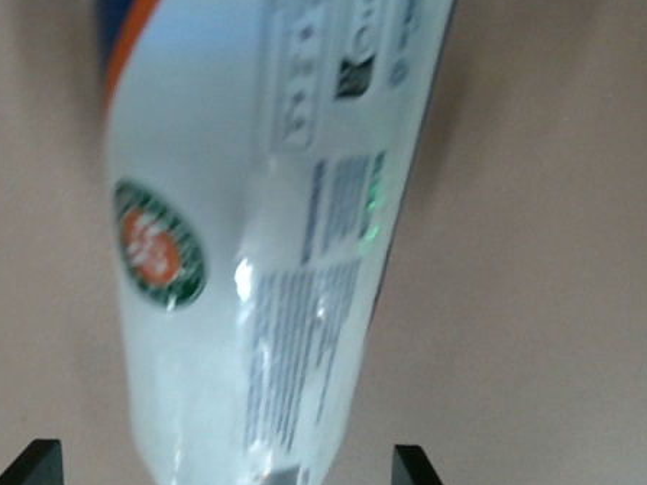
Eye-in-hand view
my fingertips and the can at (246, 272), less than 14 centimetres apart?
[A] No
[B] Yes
B
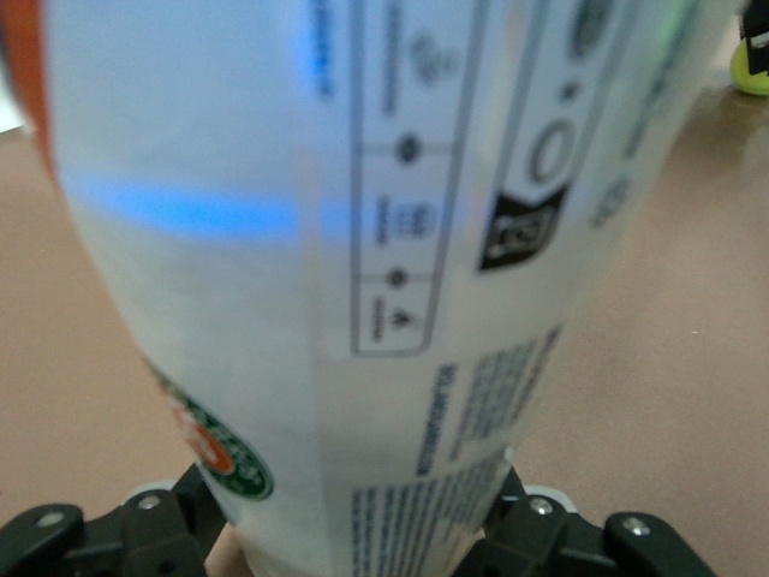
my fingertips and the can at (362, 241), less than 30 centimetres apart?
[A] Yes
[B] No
A
